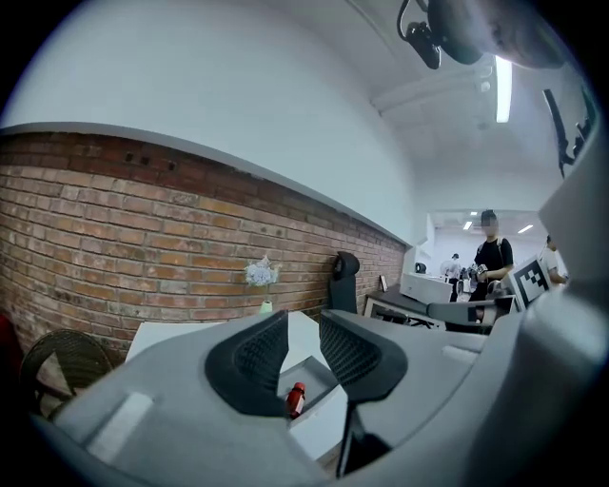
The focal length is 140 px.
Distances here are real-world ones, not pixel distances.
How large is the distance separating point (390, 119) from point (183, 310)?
2.80 m

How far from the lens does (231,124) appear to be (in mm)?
407

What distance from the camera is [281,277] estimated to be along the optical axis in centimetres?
74.3

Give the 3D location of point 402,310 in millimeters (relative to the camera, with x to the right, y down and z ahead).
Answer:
(872, 613, 1050)

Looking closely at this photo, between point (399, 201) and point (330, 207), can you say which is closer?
point (330, 207)

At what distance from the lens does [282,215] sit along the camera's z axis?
72.7cm

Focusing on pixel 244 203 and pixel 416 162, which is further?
pixel 416 162

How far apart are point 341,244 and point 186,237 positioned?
0.93 meters

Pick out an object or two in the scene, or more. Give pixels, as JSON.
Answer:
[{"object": "bottle", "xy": [296, 400]}]

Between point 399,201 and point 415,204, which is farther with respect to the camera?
point 415,204

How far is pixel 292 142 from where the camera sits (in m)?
0.58

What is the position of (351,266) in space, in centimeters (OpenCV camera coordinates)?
(32.2, 17.3, 94.2)

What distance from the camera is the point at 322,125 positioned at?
0.68 meters

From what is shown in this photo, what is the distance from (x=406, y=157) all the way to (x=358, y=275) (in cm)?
223.3

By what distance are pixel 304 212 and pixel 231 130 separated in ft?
1.77

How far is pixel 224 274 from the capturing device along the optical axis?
0.56 m

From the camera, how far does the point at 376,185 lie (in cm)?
110.0

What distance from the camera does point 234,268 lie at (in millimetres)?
590
